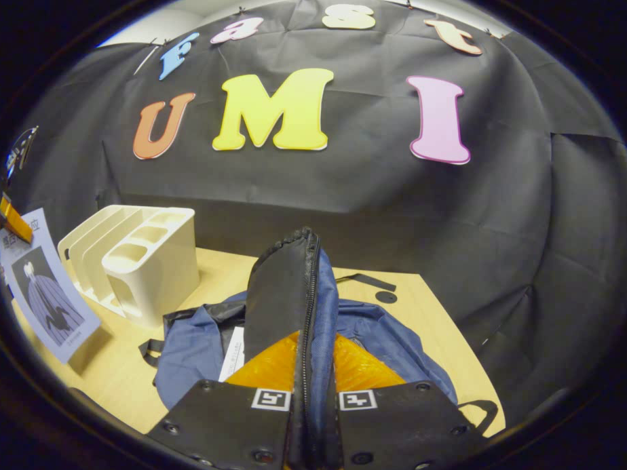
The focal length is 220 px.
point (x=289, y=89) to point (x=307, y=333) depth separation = 39.7 cm
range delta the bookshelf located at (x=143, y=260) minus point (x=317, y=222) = -33.1 cm
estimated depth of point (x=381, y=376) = 7.7 cm
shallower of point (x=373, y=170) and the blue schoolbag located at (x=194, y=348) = The blue schoolbag located at (x=194, y=348)
